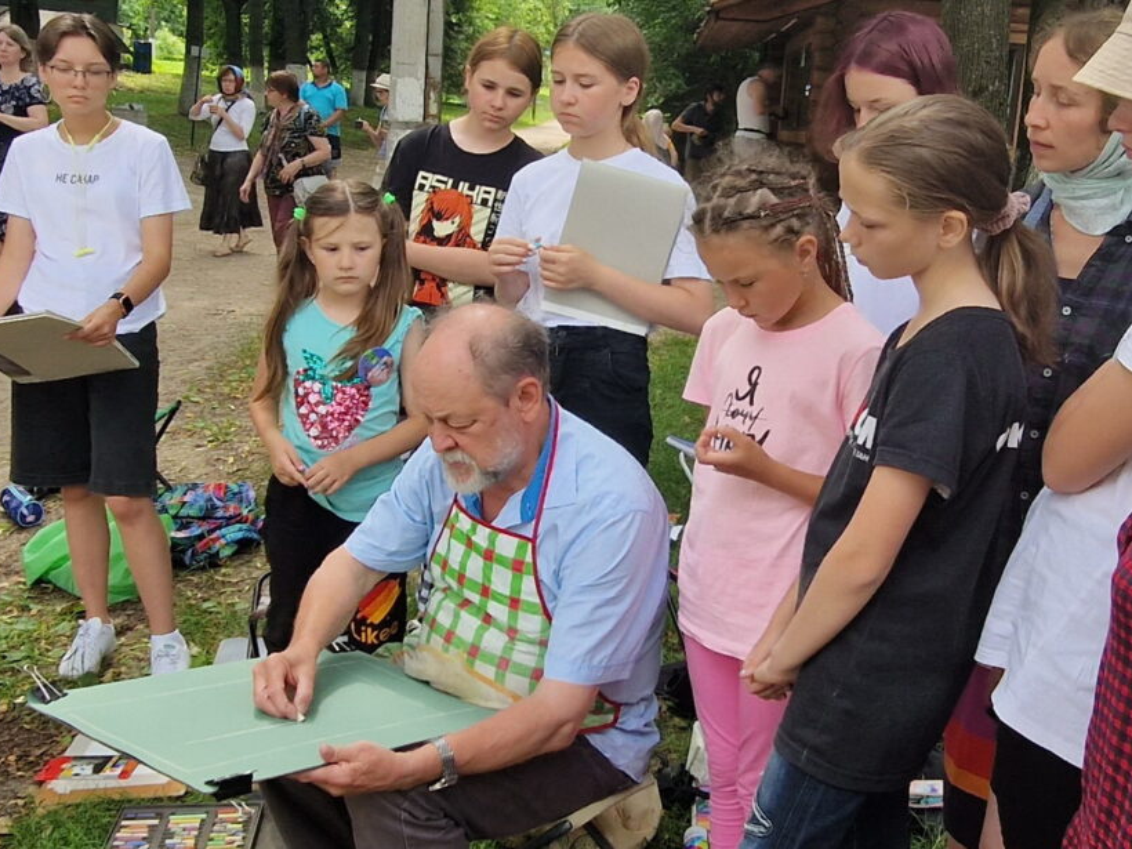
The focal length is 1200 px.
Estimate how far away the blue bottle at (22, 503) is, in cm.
495.3
